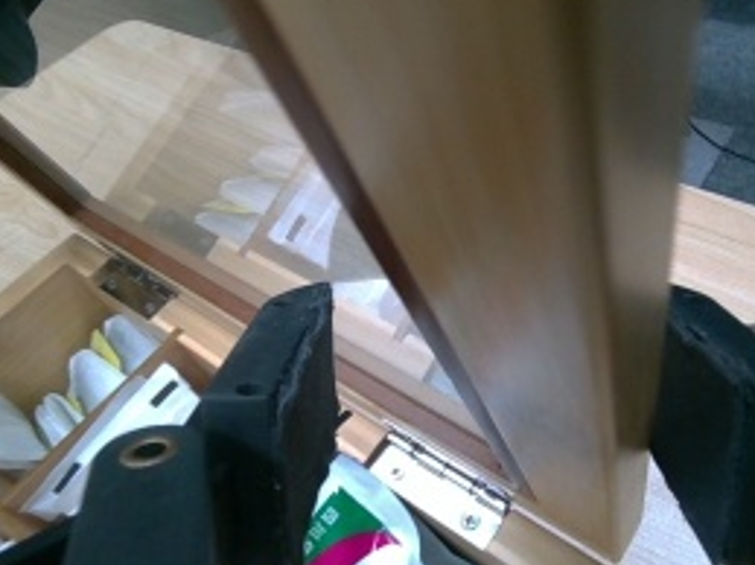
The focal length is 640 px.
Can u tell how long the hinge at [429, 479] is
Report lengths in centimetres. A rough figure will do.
4 cm
